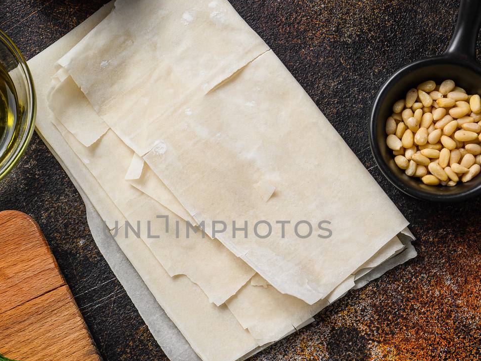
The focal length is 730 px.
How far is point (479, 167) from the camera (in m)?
0.403
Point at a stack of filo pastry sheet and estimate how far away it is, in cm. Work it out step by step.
Location: (212, 165)
Endpoints: (97, 15), (320, 308)
Apparent size = sqrt((320 - 97)^2 + (308 - 15)^2) = 368 px
True size ≈ 21.0 cm
Distance from the camera = focal length * true size / apparent size = 730 * 21.0 / 368 = 41.7 cm
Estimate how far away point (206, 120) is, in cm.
41.3
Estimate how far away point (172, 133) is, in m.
0.412
